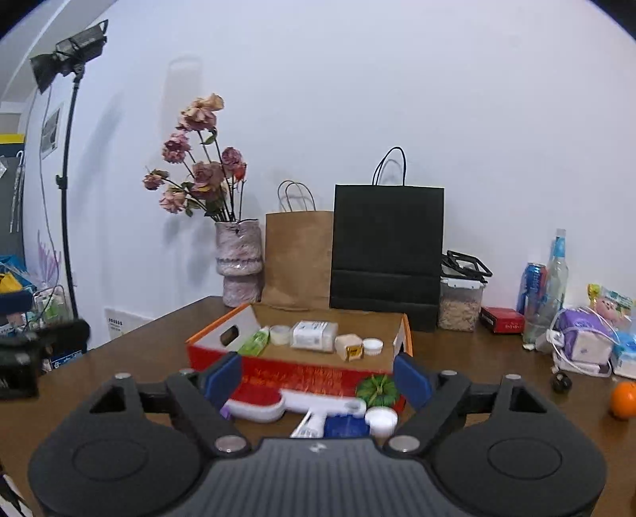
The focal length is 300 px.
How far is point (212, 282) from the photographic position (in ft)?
3.139

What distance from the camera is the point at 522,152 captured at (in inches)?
22.65

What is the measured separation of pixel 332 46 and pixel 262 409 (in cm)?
91.3

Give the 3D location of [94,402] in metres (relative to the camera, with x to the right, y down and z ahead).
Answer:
(-0.065, 0.034, 0.062)

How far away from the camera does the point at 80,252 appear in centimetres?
121.8

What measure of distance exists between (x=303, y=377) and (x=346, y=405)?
6.7cm

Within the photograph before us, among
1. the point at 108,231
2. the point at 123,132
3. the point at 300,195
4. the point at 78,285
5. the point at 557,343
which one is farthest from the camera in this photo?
the point at 78,285

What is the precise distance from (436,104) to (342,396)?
718 mm

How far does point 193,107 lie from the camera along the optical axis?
491mm

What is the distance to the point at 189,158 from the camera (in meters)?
0.857

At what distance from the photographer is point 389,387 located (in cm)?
35.4

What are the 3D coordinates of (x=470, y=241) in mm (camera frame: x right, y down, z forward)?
(386, -115, 684)

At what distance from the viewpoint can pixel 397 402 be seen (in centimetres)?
35.7

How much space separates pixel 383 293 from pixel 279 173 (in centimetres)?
44.4

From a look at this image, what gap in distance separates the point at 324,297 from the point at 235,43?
2.999ft

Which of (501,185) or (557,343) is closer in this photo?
(557,343)

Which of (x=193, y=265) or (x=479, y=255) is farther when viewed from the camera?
(x=193, y=265)

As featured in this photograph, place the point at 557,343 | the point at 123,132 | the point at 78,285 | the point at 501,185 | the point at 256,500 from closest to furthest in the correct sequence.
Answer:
the point at 256,500 → the point at 557,343 → the point at 501,185 → the point at 123,132 → the point at 78,285

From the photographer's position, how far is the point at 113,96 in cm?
93.6

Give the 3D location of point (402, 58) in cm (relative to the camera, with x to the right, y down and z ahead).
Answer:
(22.6, -62.5, 60.7)

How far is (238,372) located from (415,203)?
584 mm

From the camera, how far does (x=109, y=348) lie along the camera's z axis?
0.513 m

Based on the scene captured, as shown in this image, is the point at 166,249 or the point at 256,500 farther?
the point at 166,249
